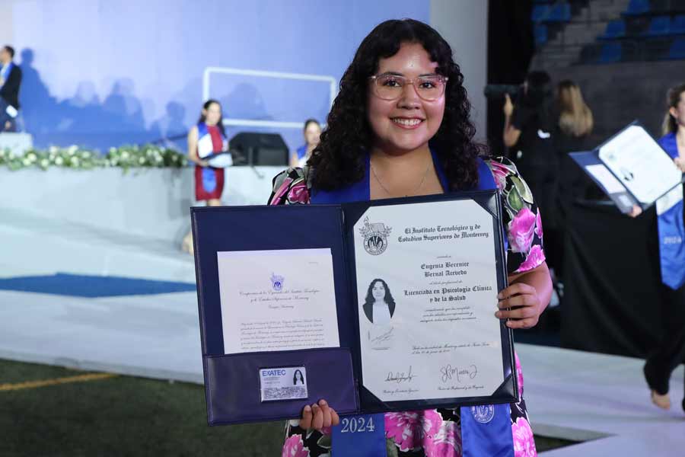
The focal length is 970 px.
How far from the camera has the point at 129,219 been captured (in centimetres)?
1209

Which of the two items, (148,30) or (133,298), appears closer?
(133,298)

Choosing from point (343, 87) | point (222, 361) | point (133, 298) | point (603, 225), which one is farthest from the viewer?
point (133, 298)

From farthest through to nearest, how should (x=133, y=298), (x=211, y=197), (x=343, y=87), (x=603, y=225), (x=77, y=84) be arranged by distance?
(x=77, y=84)
(x=211, y=197)
(x=133, y=298)
(x=603, y=225)
(x=343, y=87)

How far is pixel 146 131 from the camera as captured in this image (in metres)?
15.1

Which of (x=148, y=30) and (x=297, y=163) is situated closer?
(x=297, y=163)

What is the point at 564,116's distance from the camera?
7398mm

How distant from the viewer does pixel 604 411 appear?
4895 millimetres

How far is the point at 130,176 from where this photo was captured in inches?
471

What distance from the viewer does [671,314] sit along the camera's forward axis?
5.15 metres

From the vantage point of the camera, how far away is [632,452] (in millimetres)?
4180

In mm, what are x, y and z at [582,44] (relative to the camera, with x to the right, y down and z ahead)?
(2915, -2231, 11727)

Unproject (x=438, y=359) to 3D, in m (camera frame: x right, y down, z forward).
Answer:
(0.17, 0.23, 1.69)

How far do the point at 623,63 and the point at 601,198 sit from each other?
461 centimetres

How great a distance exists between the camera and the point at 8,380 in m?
5.60

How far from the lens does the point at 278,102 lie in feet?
49.9

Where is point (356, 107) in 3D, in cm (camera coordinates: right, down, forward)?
(3, -25, 196)

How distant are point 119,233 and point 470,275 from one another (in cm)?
1073

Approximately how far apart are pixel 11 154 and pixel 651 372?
8.70 metres

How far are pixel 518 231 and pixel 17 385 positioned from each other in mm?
4293

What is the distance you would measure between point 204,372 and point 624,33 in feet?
34.8

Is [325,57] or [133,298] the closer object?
[133,298]

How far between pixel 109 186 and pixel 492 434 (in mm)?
10655
